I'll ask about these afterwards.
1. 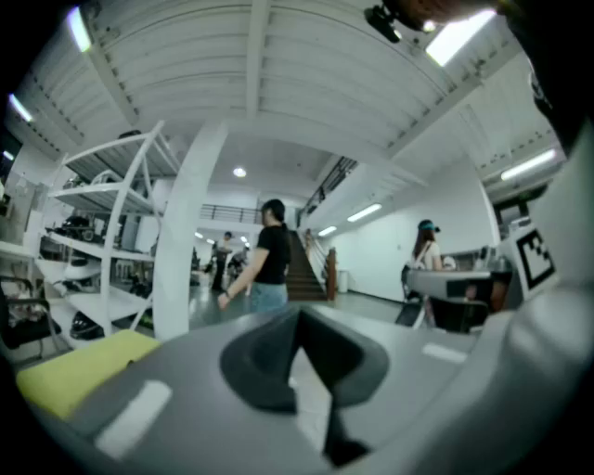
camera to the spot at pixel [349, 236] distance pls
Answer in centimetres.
510 cm
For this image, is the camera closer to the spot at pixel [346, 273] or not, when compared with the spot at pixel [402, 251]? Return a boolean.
false
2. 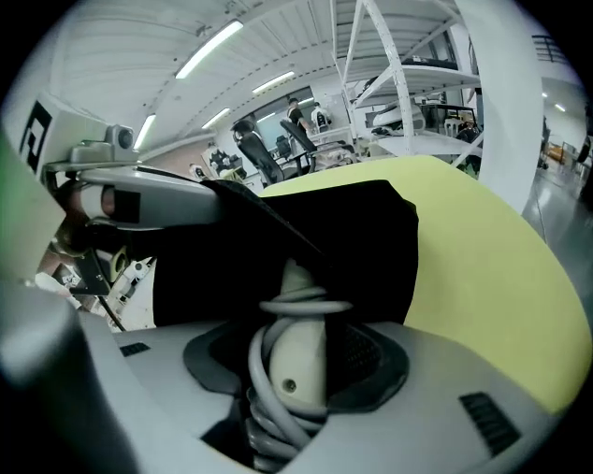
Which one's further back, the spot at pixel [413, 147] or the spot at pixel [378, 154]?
the spot at pixel [378, 154]
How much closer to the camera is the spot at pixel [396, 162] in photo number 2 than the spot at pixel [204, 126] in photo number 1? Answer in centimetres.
79 cm
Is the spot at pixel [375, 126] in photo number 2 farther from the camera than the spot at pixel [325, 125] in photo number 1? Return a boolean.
false
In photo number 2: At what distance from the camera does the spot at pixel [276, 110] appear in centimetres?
415 cm
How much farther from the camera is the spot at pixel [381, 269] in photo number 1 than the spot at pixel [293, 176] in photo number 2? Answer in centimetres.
201 cm
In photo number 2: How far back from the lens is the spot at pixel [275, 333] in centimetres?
7 cm
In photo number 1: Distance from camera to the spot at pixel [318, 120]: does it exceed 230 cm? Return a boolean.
false
